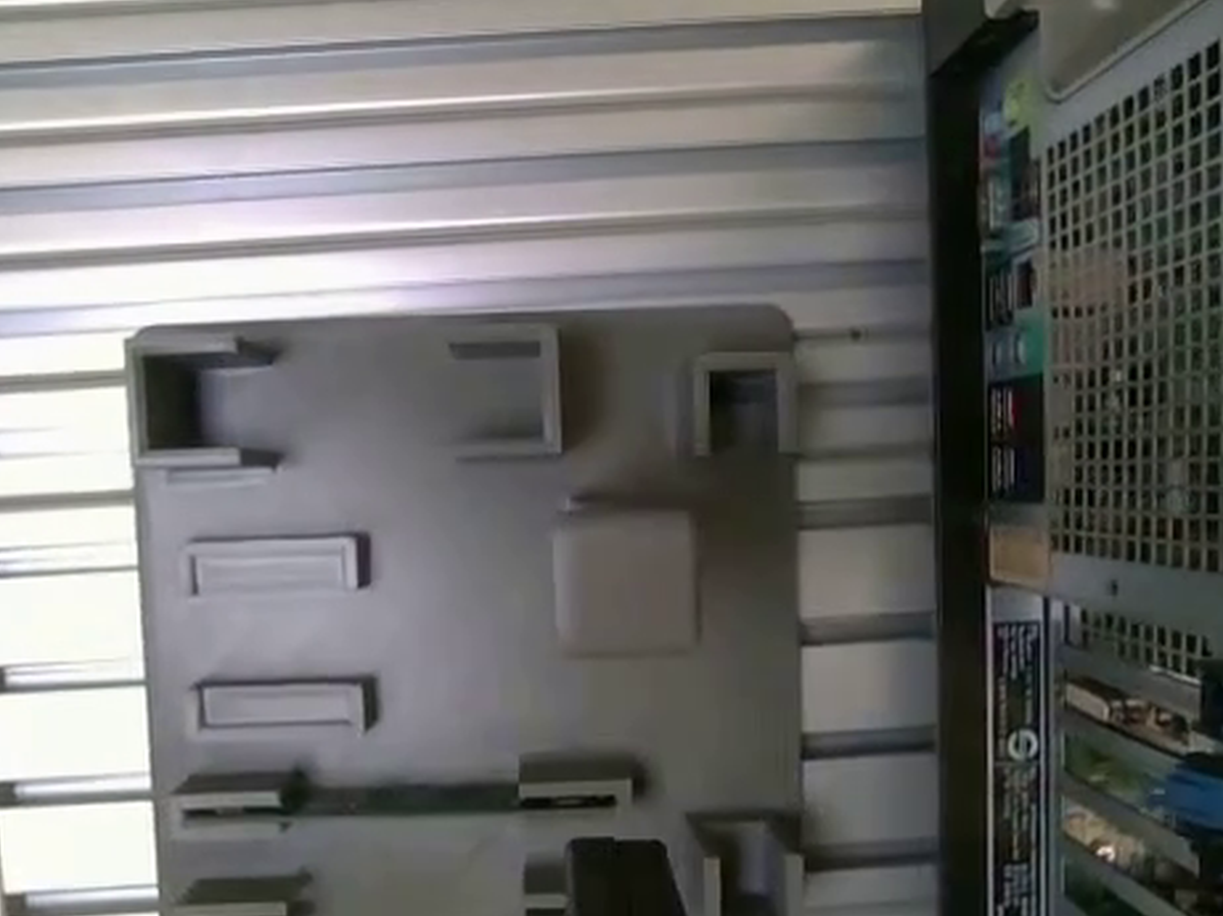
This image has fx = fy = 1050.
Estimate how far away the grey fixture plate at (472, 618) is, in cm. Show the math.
Real size ≈ 21.4 cm
Edges: (147, 639), (793, 615)
Size in the image = sqrt((793 - 147)^2 + (639 - 615)^2) = 646 px
Depth = focal length * real size / size in the image = 1050 * 21.4 / 646 = 34.8 cm
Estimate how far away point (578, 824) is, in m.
0.346
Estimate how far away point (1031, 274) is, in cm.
29.7
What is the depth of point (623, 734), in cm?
34.7
